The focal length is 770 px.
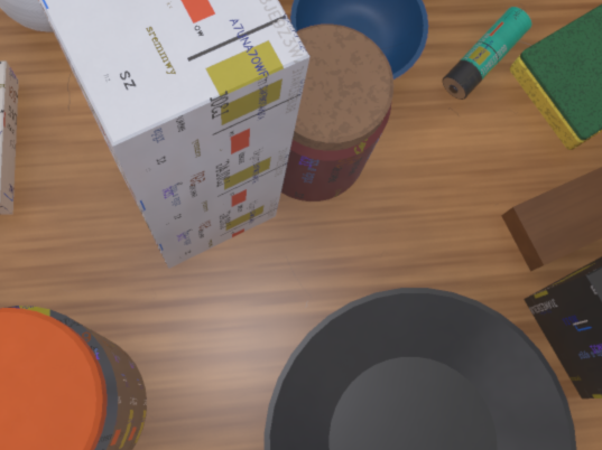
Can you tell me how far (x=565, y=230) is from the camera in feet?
1.442

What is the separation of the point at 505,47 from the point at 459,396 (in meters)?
0.209

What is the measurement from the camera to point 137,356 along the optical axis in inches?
16.65

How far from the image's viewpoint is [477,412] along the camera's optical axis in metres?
0.427

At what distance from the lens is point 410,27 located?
46.6cm

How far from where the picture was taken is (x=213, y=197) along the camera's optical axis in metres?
0.343

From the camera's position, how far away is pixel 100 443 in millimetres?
302

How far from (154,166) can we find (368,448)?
22.4 centimetres

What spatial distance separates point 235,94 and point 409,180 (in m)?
0.232

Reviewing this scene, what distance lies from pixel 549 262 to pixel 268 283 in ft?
0.519

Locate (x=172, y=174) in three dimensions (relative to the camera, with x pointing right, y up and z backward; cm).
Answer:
(-4.8, 1.9, -28.5)

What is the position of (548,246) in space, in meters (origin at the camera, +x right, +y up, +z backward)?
(0.139, -0.012, -0.436)

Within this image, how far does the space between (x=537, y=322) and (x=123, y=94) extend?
0.977ft

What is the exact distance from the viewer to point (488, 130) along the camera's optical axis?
47.2 centimetres

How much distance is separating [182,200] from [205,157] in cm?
4.3

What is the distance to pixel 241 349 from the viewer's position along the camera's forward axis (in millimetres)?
428

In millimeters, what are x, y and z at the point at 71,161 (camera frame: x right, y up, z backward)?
(-133, 37, -445)

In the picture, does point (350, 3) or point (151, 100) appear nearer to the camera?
point (151, 100)

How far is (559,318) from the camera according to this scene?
41.6cm
